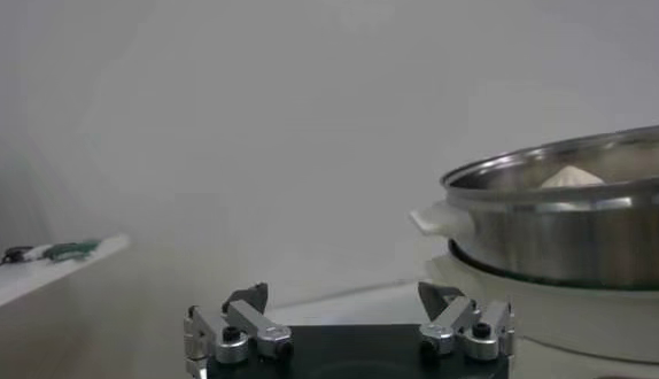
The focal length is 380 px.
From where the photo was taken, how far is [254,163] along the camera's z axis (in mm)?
704

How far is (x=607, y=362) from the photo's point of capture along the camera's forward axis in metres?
0.268

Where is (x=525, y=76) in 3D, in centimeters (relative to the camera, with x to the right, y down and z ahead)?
(33.4, -19.2, 64.9)

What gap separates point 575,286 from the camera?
0.869 feet

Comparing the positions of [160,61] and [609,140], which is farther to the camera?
[160,61]

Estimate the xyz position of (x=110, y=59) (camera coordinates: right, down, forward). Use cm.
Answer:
(-40.5, -24.0, 69.4)

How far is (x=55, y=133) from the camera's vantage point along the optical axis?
0.722 meters

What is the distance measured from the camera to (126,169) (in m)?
0.722

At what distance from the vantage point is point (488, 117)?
26.14 inches

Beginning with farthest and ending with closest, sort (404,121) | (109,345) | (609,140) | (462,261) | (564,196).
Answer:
(109,345) → (404,121) → (609,140) → (462,261) → (564,196)

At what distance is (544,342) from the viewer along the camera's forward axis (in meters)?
0.299

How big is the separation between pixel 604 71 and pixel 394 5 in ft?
1.213

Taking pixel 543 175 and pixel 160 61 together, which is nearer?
pixel 543 175

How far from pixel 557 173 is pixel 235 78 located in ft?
1.740

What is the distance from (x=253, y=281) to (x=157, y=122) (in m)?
0.354

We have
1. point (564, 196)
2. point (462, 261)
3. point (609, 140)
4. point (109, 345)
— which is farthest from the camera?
point (109, 345)

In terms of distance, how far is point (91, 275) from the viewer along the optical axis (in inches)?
29.82

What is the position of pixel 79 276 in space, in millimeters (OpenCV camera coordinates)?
(-515, 178, 759)

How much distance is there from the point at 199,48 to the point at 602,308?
26.98 inches

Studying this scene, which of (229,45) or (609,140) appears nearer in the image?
(609,140)

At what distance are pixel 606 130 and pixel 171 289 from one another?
0.860 meters

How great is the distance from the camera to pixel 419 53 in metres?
0.656

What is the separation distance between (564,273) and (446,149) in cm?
43.1
